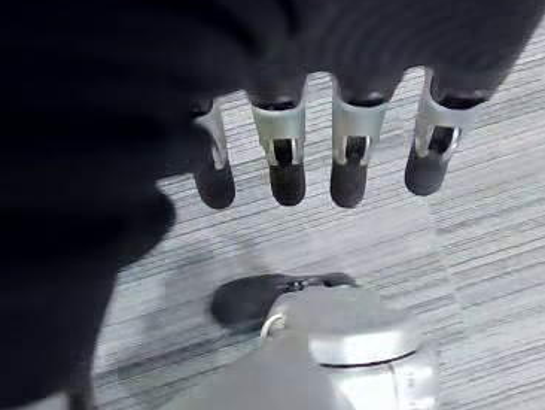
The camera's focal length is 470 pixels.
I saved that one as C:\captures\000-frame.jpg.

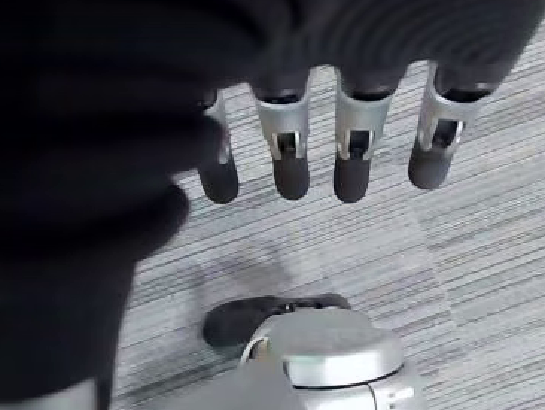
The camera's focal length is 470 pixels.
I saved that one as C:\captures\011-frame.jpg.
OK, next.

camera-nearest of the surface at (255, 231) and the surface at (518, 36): the surface at (518, 36)
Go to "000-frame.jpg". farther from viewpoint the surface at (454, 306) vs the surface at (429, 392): the surface at (454, 306)
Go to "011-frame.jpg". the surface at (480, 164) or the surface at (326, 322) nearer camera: the surface at (326, 322)
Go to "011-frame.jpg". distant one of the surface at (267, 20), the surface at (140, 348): the surface at (140, 348)
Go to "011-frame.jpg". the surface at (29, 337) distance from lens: 57 millimeters
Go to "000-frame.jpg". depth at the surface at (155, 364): 560 millimeters
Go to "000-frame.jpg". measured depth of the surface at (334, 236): 583 millimeters
